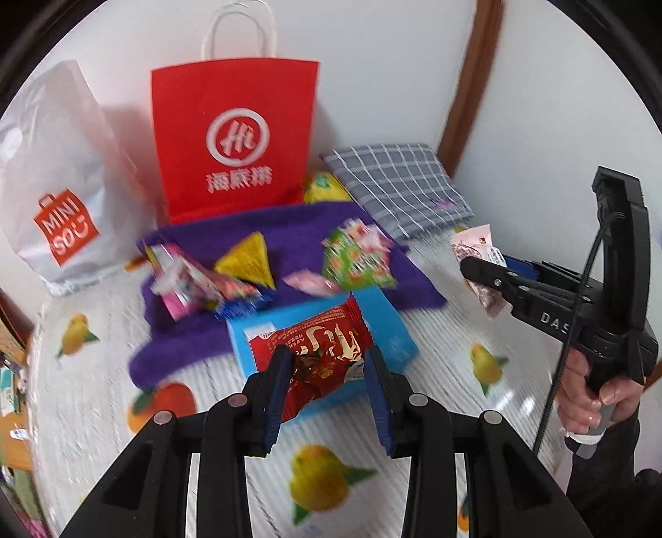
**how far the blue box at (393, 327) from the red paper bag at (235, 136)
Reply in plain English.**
Roughly 30.4 centimeters.

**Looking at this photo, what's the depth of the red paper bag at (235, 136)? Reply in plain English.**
The red paper bag at (235, 136) sits about 28.0 centimeters away.

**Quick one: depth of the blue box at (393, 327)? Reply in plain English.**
Its depth is about 22.7 centimeters.

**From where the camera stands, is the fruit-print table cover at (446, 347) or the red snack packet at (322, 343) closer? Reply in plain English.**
The red snack packet is closer.

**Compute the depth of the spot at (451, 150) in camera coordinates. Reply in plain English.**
About 58.7 centimeters from the camera.

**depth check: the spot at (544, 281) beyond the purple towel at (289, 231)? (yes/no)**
No.

